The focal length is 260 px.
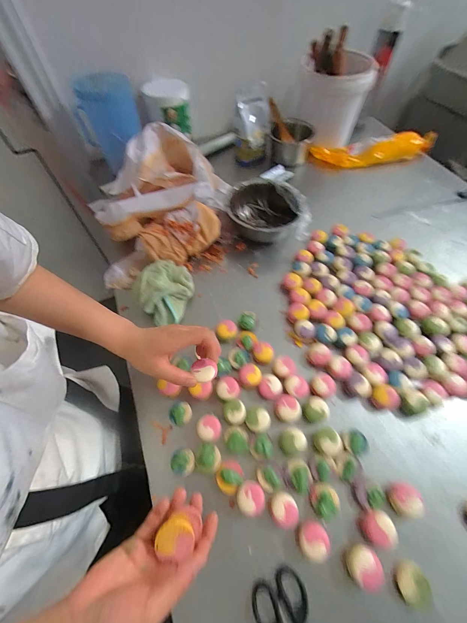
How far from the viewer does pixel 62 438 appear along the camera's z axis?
0.316 metres

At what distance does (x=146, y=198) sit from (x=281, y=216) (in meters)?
0.333

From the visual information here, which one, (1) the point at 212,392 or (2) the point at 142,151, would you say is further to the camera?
(2) the point at 142,151

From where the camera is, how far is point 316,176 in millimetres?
766

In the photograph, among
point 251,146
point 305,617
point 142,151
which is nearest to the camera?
point 305,617

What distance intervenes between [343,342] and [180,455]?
1.100 ft

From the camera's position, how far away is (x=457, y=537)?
34.4 cm

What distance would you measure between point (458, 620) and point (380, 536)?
4.30 inches

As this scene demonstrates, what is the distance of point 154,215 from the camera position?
0.564 metres

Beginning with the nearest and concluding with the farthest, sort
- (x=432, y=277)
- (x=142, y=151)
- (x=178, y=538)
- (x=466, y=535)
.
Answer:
1. (x=178, y=538)
2. (x=466, y=535)
3. (x=432, y=277)
4. (x=142, y=151)

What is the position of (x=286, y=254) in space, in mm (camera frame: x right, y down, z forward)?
(121, -131, 590)

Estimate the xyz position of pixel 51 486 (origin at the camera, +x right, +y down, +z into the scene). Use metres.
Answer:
(-0.200, 0.192, 0.283)

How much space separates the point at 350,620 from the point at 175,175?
741 mm

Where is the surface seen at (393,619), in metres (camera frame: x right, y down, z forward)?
(0.186, 0.358, 0.299)

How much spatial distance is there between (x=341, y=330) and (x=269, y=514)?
0.314 metres

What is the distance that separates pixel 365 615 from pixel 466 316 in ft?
1.593

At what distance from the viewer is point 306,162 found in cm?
77.1

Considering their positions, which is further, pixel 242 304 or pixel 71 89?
pixel 71 89

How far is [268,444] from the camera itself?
0.391 m

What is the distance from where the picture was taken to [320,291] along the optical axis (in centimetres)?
52.5

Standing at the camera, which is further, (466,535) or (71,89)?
(71,89)

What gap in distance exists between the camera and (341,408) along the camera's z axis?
43.0 cm

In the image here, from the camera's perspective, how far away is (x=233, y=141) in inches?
30.13
